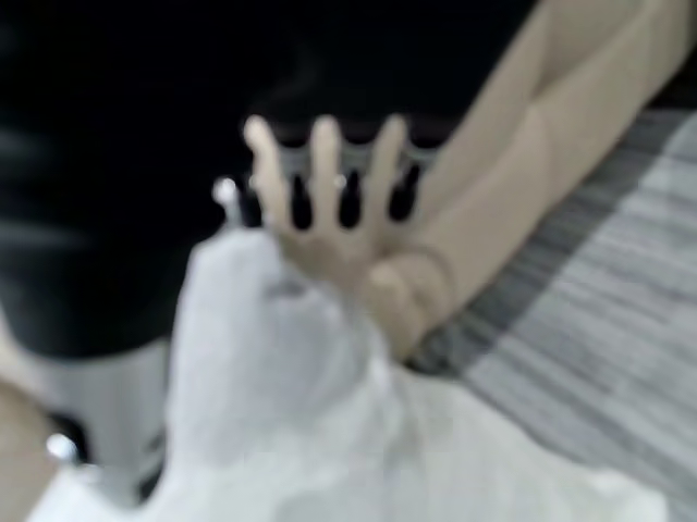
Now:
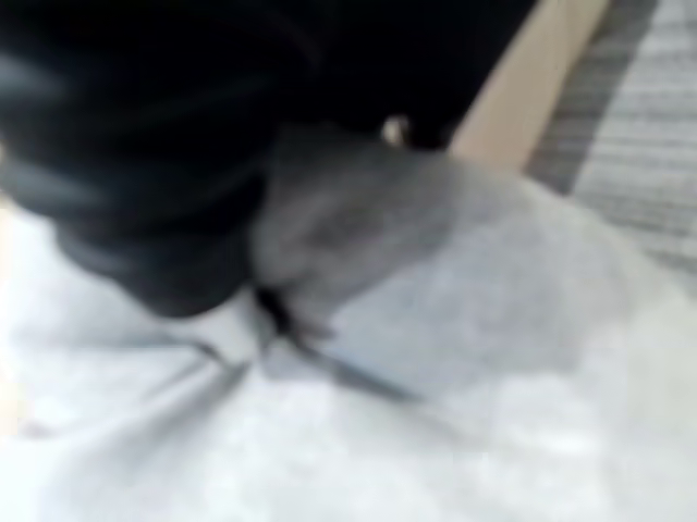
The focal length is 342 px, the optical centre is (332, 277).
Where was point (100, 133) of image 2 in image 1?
on the gripper
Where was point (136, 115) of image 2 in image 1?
on the gripper
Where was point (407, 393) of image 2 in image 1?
out of view
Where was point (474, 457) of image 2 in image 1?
out of view
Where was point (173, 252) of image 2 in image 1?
on the gripper
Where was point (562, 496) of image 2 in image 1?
out of view
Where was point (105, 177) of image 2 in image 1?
on the gripper
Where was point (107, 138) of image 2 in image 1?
on the gripper
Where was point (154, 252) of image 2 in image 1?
on the gripper
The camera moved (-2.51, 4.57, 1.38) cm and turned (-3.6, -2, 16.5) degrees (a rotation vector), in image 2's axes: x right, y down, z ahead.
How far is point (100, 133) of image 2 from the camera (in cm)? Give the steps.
In image 1: it moves with the camera, so can't triangulate
Estimated depth ≈ 4.5 cm
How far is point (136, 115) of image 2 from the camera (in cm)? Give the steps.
In image 1: it moves with the camera, so can't triangulate
Estimated depth ≈ 4.5 cm
